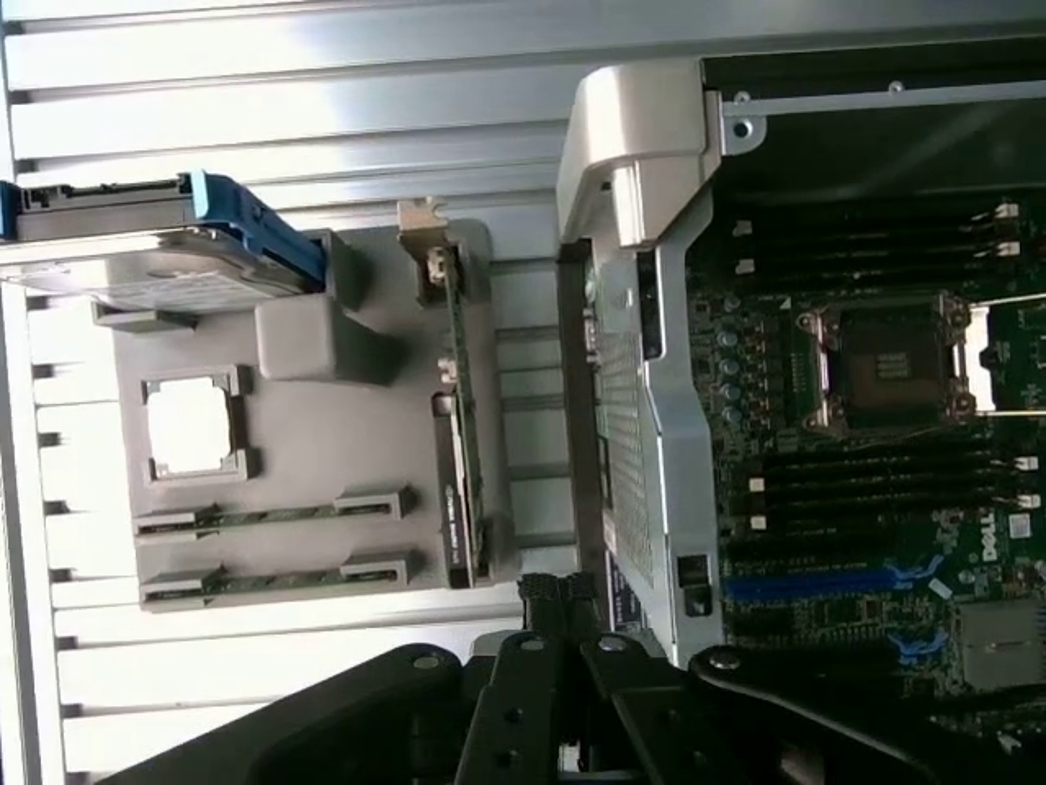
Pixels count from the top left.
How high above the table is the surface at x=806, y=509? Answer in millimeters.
around 15 mm
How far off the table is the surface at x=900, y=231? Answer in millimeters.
around 15 mm
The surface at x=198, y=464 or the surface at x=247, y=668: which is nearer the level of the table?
the surface at x=247, y=668
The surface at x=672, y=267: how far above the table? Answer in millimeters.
around 149 mm
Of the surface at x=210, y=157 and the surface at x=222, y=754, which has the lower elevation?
the surface at x=210, y=157
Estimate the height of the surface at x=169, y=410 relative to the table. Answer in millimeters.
around 21 mm
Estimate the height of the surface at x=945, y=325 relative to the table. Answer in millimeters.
around 16 mm
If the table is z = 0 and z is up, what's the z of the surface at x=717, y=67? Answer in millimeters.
around 166 mm
